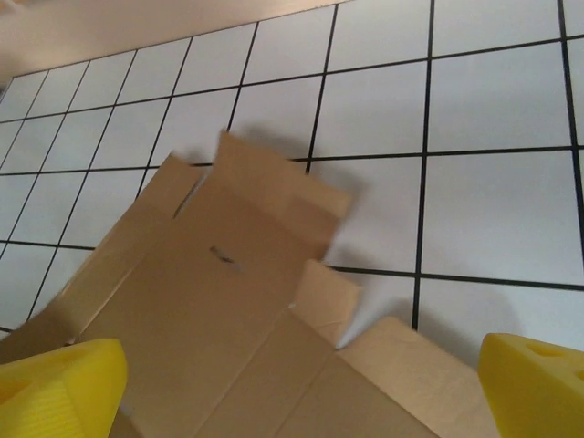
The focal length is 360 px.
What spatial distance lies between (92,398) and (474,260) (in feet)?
0.79

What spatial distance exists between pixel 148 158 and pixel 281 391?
297 mm

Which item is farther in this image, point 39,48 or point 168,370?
point 39,48

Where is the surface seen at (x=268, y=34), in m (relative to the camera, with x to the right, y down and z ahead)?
(-0.027, -0.220, 0.419)

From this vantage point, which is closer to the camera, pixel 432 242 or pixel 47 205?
pixel 432 242

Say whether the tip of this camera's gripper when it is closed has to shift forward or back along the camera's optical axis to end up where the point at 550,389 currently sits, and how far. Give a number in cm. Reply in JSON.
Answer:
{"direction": "back", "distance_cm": 2.5}

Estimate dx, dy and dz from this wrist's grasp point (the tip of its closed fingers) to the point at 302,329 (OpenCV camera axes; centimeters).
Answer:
(0.6, 4.7, 18.1)

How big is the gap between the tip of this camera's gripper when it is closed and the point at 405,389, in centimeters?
17.4

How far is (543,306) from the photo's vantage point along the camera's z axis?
223 millimetres

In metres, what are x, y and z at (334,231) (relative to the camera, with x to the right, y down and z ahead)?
(0.034, 0.007, 0.286)

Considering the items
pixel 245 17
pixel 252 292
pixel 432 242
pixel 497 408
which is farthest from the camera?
pixel 245 17

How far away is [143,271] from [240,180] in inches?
5.22

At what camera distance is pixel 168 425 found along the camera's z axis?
0.28 metres

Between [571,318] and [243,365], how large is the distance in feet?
0.73

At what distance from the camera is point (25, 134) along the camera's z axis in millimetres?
546

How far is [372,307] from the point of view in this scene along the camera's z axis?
261mm

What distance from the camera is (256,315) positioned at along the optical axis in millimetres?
293

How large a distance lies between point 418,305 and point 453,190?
91 millimetres

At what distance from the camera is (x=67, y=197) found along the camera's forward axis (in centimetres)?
44.8

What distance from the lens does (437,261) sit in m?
0.26

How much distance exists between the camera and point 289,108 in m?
0.36

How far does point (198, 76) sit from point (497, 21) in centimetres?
32.0

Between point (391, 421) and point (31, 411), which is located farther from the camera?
point (391, 421)

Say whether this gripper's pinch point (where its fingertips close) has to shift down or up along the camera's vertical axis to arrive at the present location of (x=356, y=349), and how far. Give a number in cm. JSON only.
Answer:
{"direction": "down", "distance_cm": 5.6}

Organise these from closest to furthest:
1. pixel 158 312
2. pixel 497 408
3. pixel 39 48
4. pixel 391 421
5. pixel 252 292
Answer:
pixel 497 408, pixel 391 421, pixel 252 292, pixel 158 312, pixel 39 48

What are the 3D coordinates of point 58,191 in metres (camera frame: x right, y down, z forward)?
(-0.300, -0.041, 0.460)

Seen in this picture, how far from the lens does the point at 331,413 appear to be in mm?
245
